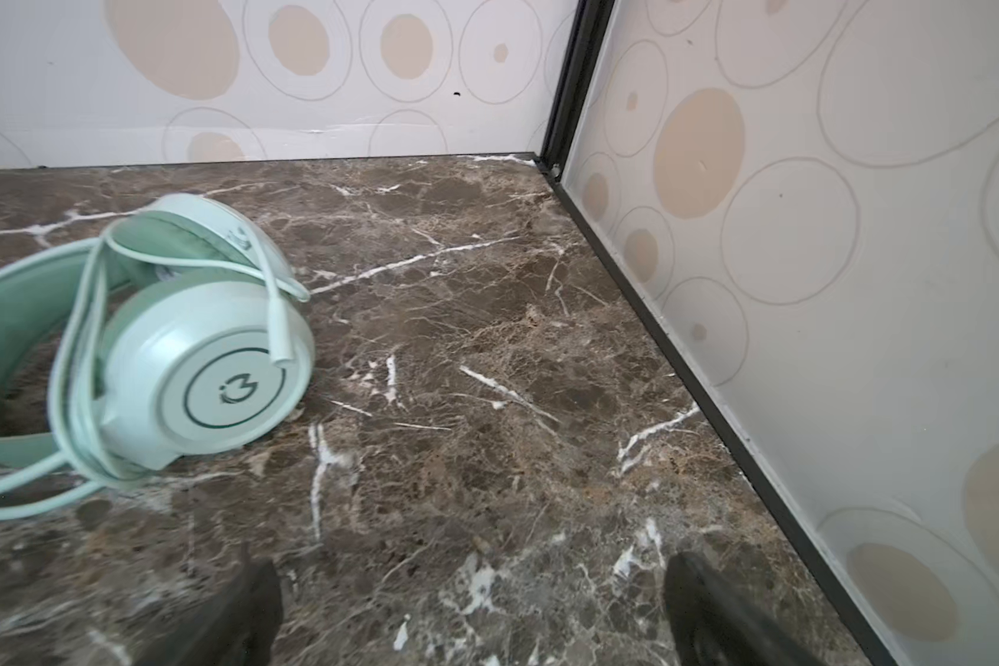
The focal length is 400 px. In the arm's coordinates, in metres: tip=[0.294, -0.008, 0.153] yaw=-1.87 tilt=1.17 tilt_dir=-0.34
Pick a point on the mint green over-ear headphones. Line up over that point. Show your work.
Mint green over-ear headphones: at (172, 379)
Spot straight below the gripper: (443, 645)
Gap right in the image: about -0.137 m
Gap up in the image: about 0.091 m
Image right, in the arm's axes = (cos(yaw), sin(yaw)) = (cos(-1.87), sin(-1.87)) = (-0.295, -0.956)
Image up, in the arm's axes = (-sin(yaw), cos(yaw)) = (0.956, -0.295)
Move = gap right * image right + gap up * image up = -0.137 * (-0.295, -0.956) + 0.091 * (0.956, -0.295) = (0.127, 0.104) m
Target = tip + move = (0.294, -0.008) + (0.127, 0.104) = (0.421, 0.096) m
Distance to move = sqrt(0.127^2 + 0.104^2) = 0.164 m
Lined up to begin with (within 0.02 m)? 0.164 >= 0.02, so no
